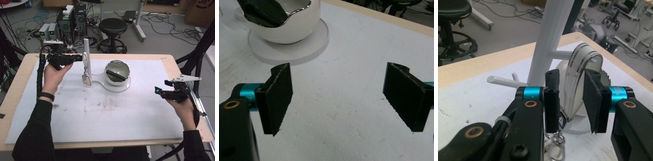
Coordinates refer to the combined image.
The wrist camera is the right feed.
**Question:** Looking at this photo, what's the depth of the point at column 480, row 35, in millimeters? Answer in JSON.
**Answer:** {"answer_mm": 1507}

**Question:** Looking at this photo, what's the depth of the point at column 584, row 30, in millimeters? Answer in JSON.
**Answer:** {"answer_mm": 2042}

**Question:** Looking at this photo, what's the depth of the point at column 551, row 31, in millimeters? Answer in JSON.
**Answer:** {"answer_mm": 121}

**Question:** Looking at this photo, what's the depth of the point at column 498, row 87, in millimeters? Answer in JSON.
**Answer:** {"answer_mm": 332}

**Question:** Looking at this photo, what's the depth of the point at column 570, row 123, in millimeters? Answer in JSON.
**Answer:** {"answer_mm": 299}

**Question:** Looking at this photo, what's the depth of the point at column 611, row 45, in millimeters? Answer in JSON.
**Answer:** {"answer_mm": 1911}

